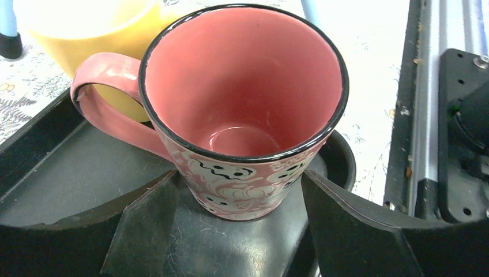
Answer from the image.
Operator: Which side of the black tray at (70, 168) do I nudge, left or right, so it ends up farther from the middle of the image?
[A] left [B] right
Robot: B
Operator: Would at least one of these be false in the camera view: 'the yellow mug at (121, 29) is left of the gripper', 'the gripper is right of the yellow mug at (121, 29)'?
[A] yes [B] no
Robot: B
